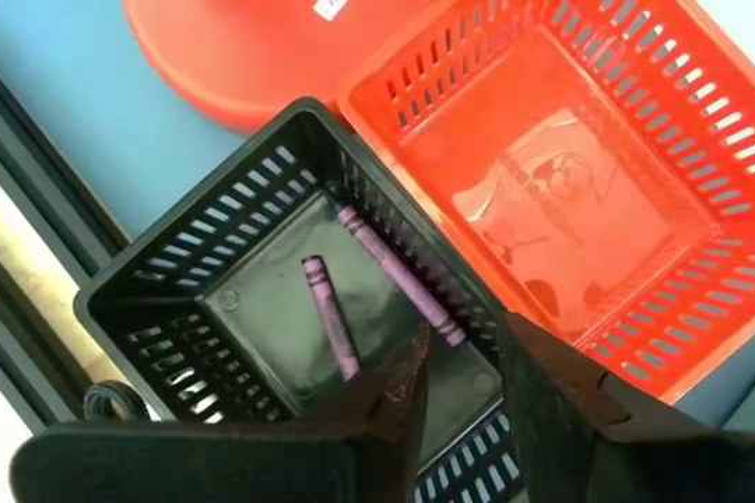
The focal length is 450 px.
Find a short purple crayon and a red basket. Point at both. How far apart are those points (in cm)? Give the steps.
Short purple crayon: at (365, 235), depth ≈ 20.1 cm
Red basket: at (628, 183), depth ≈ 20.3 cm
Offset across the image ≈ 12.1 cm
Depth offset = 20.3 − 20.1 = 0.2 cm
Total distance = √(offset across the image² + depth offset²) = √(12.1² + 0.2²) = 12.1 cm
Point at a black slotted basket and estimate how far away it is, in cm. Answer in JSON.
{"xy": [185, 361], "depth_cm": 17.7}
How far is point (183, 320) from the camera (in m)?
0.192
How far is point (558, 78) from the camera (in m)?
0.205
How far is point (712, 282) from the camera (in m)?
0.177
